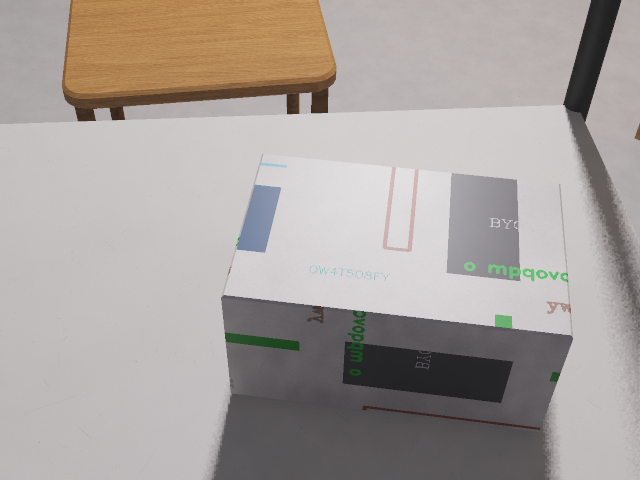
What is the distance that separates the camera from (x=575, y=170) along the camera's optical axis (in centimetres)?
43.6

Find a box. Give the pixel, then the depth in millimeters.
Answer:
(399, 292), 299 millimeters

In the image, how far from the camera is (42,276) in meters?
0.381

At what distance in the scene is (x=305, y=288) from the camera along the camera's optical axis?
300mm

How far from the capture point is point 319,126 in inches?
18.01

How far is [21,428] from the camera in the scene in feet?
1.074

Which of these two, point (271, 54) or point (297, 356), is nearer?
point (297, 356)

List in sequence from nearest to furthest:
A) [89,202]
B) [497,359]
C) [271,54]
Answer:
[497,359]
[89,202]
[271,54]

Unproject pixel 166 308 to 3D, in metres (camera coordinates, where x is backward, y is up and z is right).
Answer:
(-0.369, -0.029, -0.066)

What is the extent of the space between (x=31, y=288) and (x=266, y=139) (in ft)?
0.469

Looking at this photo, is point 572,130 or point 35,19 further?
point 35,19

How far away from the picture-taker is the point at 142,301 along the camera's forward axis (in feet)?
1.220

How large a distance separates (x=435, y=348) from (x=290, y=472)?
0.072 meters

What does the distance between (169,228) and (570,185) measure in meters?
0.198

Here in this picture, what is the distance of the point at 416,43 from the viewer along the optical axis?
7.454 ft

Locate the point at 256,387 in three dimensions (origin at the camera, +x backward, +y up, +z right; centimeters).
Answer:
(-33.3, -5.7, -2.5)

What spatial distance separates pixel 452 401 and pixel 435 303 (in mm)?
48

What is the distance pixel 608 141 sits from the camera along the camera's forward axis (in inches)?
78.75
